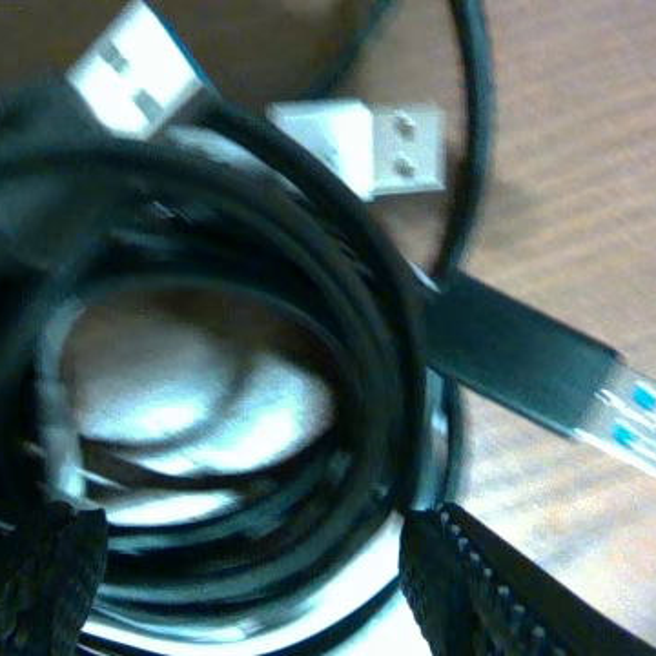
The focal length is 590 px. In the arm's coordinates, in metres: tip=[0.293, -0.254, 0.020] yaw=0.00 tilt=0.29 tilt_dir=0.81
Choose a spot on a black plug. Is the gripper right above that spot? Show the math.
Black plug: at (543, 365)
Where the gripper would land: (222, 457)
Error right in the image ≈ 0.066 m
Error up in the image ≈ 0.019 m
Image right, in the arm's axes = (cos(yaw), sin(yaw)) = (cos(0.00), sin(0.00)) = (1.000, 0.000)
Image up, in the arm's axes = (-sin(yaw), cos(yaw)) = (0.000, 1.000)
Move = error right · image right + error up · image up = 0.066 · (1.000, 0.000) + 0.019 · (0.000, 1.000) = (0.066, 0.019) m
Goal = tip + move = (0.293, -0.254) + (0.066, 0.019) = (0.359, -0.235) m
Length of the move = √(0.066² + 0.019²) = 0.069 m
Lined up (within 0.02 m)? 0.069 ≥ 0.02, so no
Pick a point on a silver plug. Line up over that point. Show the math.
Silver plug: at (132, 66)
Where the gripper would land: (222, 457)
Error right in the image ≈ -0.016 m
Error up in the image ≈ 0.074 m
Image right, in the arm's axes = (cos(yaw), sin(yaw)) = (cos(0.00), sin(0.00)) = (1.000, 0.000)
Image up, in the arm's axes = (-sin(yaw), cos(yaw)) = (0.000, 1.000)
Move = error right · image right + error up · image up = -0.016 · (1.000, 0.000) + 0.074 · (0.000, 1.000) = (-0.016, 0.074) m
Goal = tip + move = (0.293, -0.254) + (-0.016, 0.074) = (0.277, -0.180) m
Length of the move = √((-0.016)² + 0.074²) = 0.076 m
Lined up already (within 0.02 m)? 0.076 ≥ 0.02, so no
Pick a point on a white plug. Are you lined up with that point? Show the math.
White plug: at (370, 150)
Where the gripper would land: (222, 457)
Error right in the image ≈ 0.026 m
Error up in the image ≈ 0.061 m
Image right, in the arm's axes = (cos(yaw), sin(yaw)) = (cos(0.00), sin(0.00)) = (1.000, 0.000)
Image up, in the arm's axes = (-sin(yaw), cos(yaw)) = (0.000, 1.000)
Move = error right · image right + error up · image up = 0.026 · (1.000, 0.000) + 0.061 · (0.000, 1.000) = (0.026, 0.061) m
Goal = tip + move = (0.293, -0.254) + (0.026, 0.061) = (0.319, -0.193) m
Length of the move = √(0.026² + 0.061²) = 0.066 m
Lined up (within 0.02 m)? 0.066 ≥ 0.02, so no
